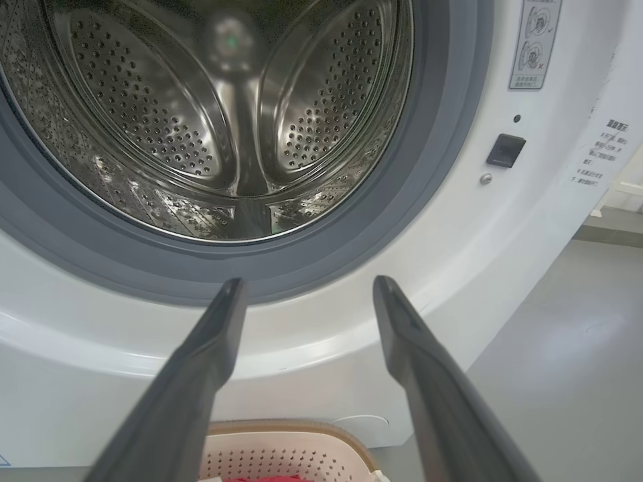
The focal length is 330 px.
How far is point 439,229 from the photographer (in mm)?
266

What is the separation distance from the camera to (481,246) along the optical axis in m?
0.269

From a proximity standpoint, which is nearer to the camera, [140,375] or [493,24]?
[493,24]

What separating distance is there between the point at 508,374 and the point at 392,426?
50.3 centimetres

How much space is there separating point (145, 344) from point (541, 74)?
372mm

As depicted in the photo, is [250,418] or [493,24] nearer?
[493,24]

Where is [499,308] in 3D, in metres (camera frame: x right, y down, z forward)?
(0.160, 0.061, 0.290)

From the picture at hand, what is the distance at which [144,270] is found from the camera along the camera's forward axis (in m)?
0.256

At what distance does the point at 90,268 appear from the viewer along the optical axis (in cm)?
23.8

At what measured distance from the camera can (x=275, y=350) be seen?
0.315m

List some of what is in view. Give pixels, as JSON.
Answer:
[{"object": "perforated steel drum", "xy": [201, 120]}]

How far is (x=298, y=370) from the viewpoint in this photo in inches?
12.52

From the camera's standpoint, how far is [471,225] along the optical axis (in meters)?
0.265

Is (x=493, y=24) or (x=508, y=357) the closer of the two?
(x=493, y=24)

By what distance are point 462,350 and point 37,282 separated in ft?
1.251

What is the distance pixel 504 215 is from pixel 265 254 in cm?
20.1

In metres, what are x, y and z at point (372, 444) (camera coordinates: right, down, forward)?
(0.069, 0.276, 0.423)

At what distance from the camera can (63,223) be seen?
0.225 meters
